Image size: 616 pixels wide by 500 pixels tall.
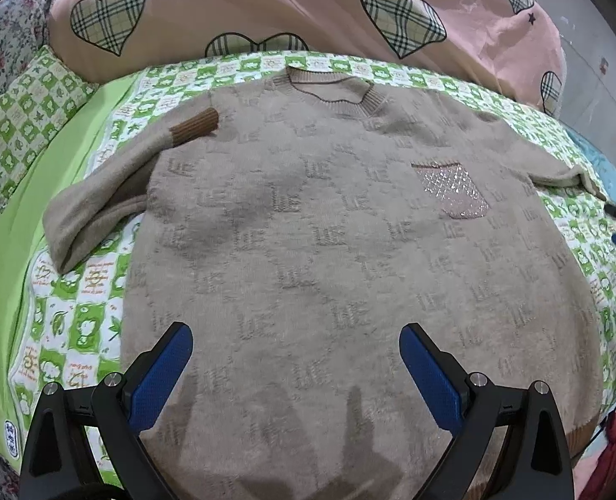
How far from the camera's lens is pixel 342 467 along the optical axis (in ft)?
0.408

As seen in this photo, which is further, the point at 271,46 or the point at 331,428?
the point at 271,46

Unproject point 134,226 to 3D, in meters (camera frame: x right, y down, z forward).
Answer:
(-0.178, -0.024, 0.223)

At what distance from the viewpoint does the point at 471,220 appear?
25.0 cm

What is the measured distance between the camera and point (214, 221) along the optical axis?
0.214 meters

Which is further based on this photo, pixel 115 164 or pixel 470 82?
pixel 470 82

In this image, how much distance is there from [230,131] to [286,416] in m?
0.304

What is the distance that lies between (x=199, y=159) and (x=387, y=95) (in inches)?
11.61

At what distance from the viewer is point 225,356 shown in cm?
16.4

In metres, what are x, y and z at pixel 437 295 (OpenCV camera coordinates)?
(0.111, 0.039, 0.201)

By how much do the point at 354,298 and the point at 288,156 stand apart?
165mm

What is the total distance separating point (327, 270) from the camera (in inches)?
8.19

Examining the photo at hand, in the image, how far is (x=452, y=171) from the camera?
29.1cm

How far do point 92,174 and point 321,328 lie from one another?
29.2 centimetres

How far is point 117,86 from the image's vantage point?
1.213 ft

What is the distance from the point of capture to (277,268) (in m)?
0.207

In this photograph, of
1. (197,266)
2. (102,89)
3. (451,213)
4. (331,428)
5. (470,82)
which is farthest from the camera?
(470,82)

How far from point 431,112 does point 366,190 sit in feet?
0.724

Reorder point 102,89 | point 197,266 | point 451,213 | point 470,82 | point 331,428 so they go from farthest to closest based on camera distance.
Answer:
point 470,82, point 102,89, point 451,213, point 197,266, point 331,428

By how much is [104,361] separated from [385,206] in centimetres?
29.7

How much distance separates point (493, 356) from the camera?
0.167 m

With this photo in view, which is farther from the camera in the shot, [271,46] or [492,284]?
[271,46]

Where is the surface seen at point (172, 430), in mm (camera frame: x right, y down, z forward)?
(-92, 125, 128)
